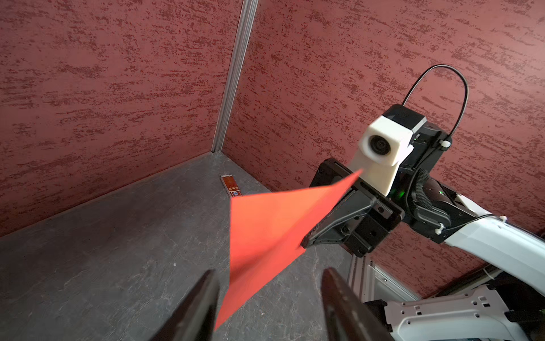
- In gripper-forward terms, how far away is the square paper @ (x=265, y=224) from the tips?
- About 1.4 centimetres.
